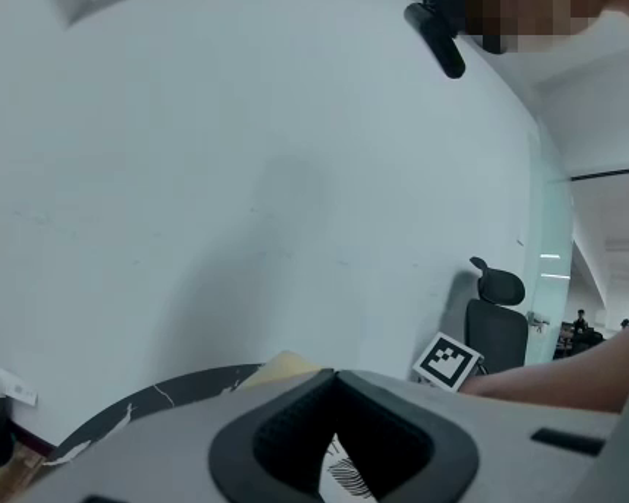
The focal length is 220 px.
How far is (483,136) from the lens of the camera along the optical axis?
2.869 feet

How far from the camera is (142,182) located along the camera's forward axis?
48.7cm

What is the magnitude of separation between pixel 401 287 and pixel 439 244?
0.781 ft

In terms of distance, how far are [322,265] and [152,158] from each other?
1.773 ft

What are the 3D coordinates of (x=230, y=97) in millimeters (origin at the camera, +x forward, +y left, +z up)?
(551, 244, 439)

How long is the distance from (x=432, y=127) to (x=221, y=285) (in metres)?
0.944

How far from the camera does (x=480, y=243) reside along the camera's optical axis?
2.757ft

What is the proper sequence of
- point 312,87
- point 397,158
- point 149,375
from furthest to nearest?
point 397,158 → point 312,87 → point 149,375

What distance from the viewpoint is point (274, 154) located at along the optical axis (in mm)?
588

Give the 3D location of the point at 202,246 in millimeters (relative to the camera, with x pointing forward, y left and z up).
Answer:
(532, 281, 15)

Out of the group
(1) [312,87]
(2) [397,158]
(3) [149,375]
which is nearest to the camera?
(3) [149,375]

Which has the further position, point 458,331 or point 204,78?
point 458,331

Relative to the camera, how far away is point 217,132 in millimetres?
543

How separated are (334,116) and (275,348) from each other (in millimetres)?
716

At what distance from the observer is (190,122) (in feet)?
1.711

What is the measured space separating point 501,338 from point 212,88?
127.6 cm

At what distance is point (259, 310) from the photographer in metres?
0.567

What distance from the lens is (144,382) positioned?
462 millimetres

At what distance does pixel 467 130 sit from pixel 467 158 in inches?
6.10

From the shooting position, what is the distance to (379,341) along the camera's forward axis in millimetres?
674

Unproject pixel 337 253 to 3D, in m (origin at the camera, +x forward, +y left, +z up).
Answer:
(0.637, -0.065, -0.006)

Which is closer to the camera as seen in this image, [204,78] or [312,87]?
[204,78]

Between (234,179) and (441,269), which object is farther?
(441,269)
